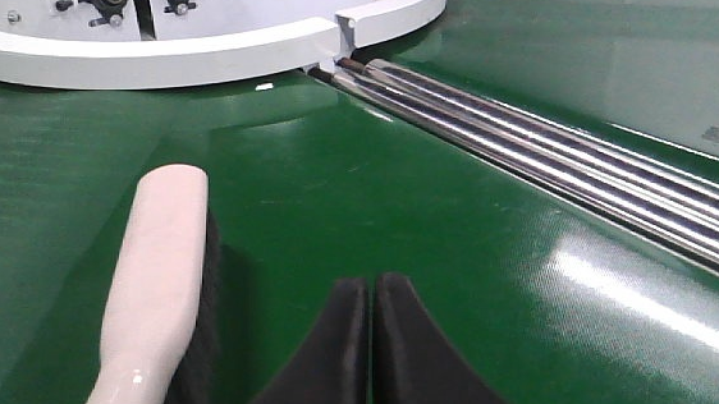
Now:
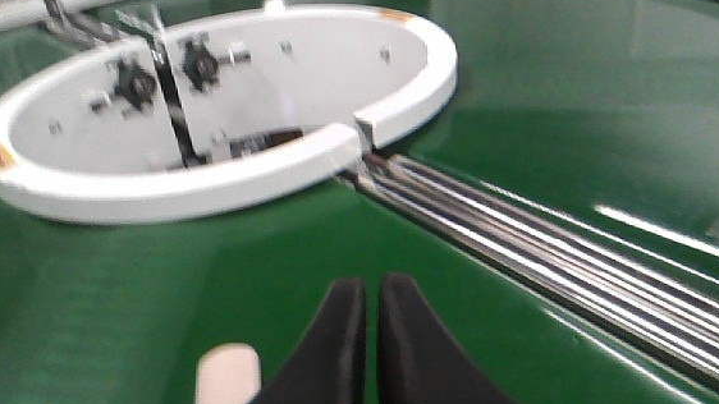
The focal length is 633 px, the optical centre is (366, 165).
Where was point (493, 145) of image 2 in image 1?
[481, 58]
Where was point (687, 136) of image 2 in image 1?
[684, 64]
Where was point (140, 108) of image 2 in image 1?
[108, 20]
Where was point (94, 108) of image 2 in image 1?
[58, 7]
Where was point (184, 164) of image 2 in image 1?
hidden
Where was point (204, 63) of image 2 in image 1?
out of view
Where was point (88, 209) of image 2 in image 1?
[35, 69]
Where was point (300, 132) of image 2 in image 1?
hidden
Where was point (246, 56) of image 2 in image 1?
out of view
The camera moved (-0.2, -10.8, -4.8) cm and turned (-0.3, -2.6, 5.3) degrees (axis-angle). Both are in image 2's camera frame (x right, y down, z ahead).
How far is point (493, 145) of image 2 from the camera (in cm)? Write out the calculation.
In image 1: (481, 58)
Lens distortion: small
Without the rotation = (481, 58) rotated by (0.3, 2.6, -5.3) degrees = (500, 42)
Disparity in y = 42 - 145 = -103 px
Pixels from centre = 42 - 165 = -123 px
Depth = (focal length * move down - pixels from centre * move ahead) / disparity = (633 * (-10.8) - (-123) * (-4.8)) / (-103) = (-6836.4 - 590.4) / (-103) = -7426.8 / (-103) = 72.1 cm
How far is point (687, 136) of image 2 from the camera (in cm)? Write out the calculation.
In image 1: (684, 64)
Lens distortion: small
Without the rotation = (684, 64) rotated by (0.3, 2.6, -5.3) degrees = (710, 27)
Disparity in y = 27 - 136 = -109 px
Pixels from centre = 27 - 165 = -138 px
Depth = (focal length * move down - pixels from centre * move ahead) / disparity = (633 * (-10.8) - (-138) * (-4.8)) / (-109) = (-6836.4 - 662.4) / (-109) = -7498.8 / (-109) = 68.8 cm
